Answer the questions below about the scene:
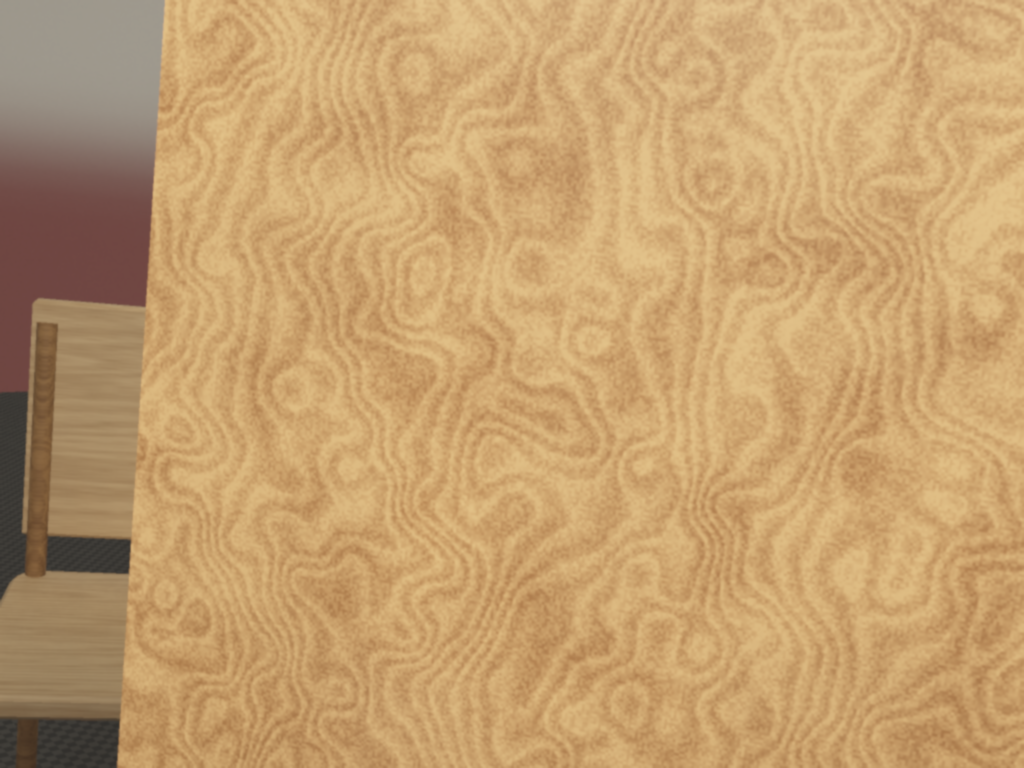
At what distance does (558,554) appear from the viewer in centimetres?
21.2

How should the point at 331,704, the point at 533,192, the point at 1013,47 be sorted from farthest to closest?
the point at 331,704 → the point at 533,192 → the point at 1013,47

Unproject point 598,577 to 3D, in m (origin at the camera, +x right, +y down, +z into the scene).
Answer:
(0.014, 0.032, 0.211)

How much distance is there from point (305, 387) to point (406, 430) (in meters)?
0.02

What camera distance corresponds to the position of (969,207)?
0.617ft

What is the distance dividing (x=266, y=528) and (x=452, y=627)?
0.122ft

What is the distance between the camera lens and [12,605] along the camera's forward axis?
170.5 centimetres

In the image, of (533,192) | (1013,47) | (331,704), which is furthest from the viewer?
(331,704)

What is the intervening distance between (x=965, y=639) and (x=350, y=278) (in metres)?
0.11

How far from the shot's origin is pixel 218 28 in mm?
214

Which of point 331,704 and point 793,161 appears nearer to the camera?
point 793,161

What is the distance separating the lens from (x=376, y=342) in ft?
0.71

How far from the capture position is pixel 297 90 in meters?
0.21

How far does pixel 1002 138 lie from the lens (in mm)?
186

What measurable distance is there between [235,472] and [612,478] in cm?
6.7

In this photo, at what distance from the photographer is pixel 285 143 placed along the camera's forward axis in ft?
0.70

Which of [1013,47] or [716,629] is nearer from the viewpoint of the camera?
[1013,47]

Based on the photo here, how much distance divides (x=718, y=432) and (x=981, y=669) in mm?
54

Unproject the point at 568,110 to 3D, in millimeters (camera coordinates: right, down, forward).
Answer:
(9, -43, 201)

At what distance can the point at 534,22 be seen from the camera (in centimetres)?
20.1

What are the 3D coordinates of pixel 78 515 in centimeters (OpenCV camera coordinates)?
(-61.0, 18.5, 182.0)

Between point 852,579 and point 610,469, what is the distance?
0.135ft
